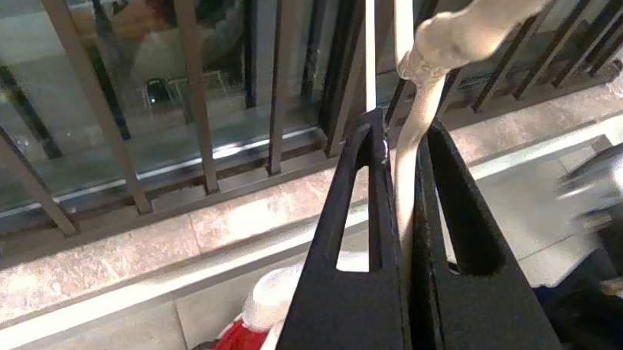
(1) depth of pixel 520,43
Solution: Around 100.3 cm
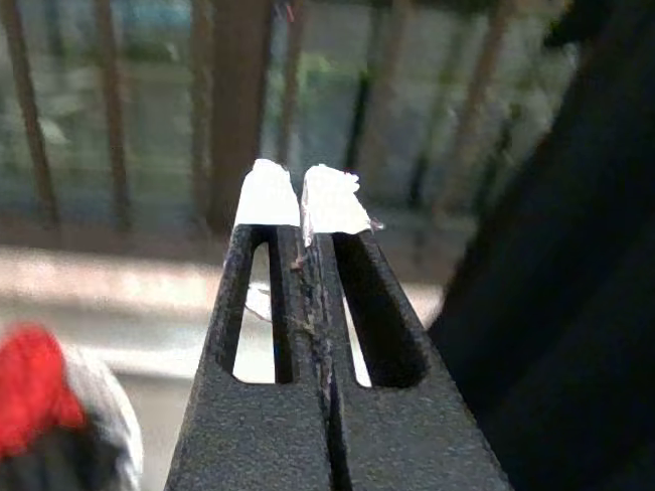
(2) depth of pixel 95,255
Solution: Around 109.7 cm
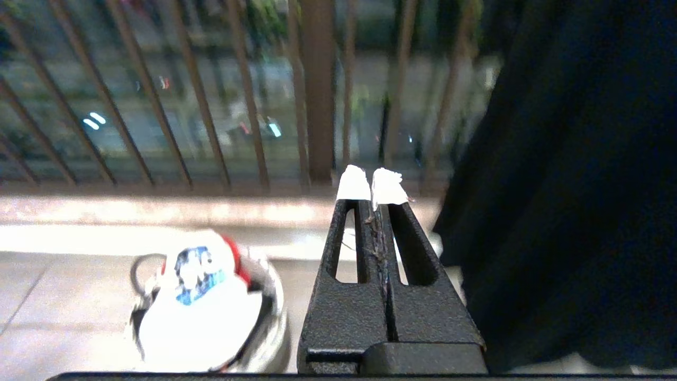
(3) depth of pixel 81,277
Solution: Around 125.1 cm
